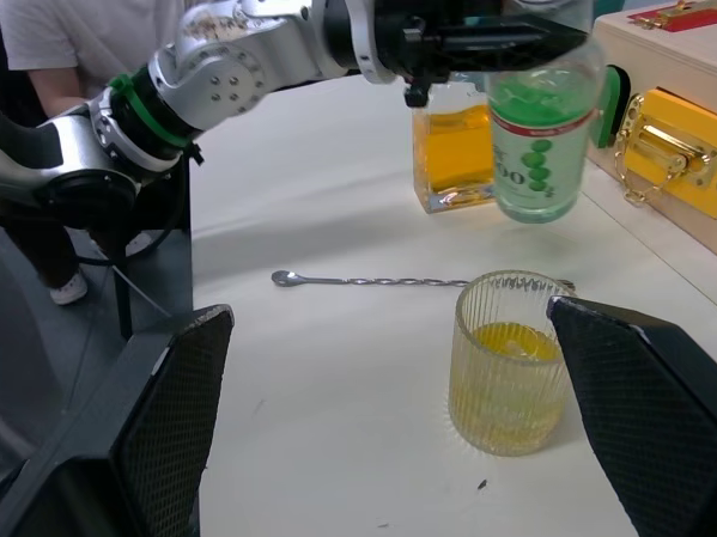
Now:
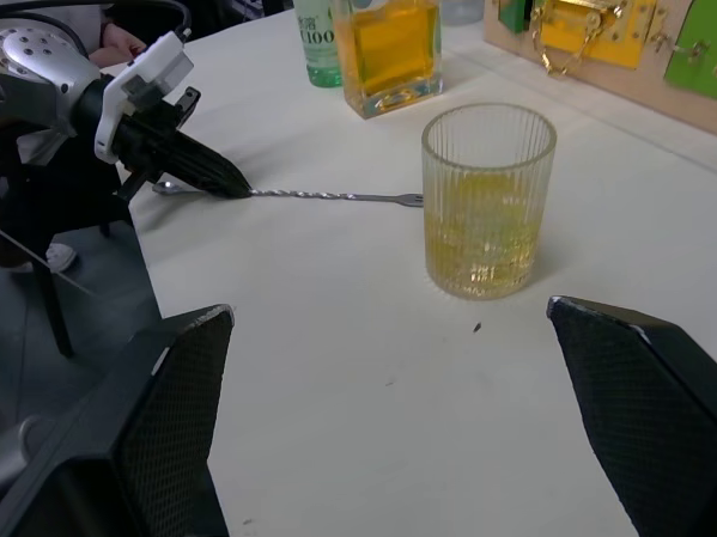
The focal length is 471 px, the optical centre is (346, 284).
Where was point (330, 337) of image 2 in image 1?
[340, 457]
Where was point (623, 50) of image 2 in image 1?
[705, 197]
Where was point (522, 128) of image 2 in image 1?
hidden
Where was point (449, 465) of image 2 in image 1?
out of view
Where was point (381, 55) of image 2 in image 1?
[453, 158]
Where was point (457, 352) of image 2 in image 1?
[456, 507]
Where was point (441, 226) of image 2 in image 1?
[464, 381]
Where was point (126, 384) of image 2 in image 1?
on the gripper
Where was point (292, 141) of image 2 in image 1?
[353, 223]
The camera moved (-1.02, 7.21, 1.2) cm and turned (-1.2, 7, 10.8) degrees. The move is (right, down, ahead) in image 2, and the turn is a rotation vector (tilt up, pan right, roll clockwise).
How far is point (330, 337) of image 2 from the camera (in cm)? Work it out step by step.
Same point in image 1: (340, 457)
Lens distortion: small
With the camera's turn undone = (340, 457) rotated by (1.2, -7, -10.8) degrees = (314, 450)
Disparity in y = 450 − 337 = 113 px
Pixels from centre = 450 − 284 = 166 px
Depth = (focal length × move down − pixels from centre × move ahead) / disparity = (471 × 7.21 − 166 × 1.2) / 113 = (3395.91 − 199.2) / 113 = 3196.71 / 113 = 28.3 cm
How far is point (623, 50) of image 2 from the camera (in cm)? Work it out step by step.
Same point in image 1: (705, 197)
Lens distortion: too large to triangulate
Depth ≈ 39.8 cm
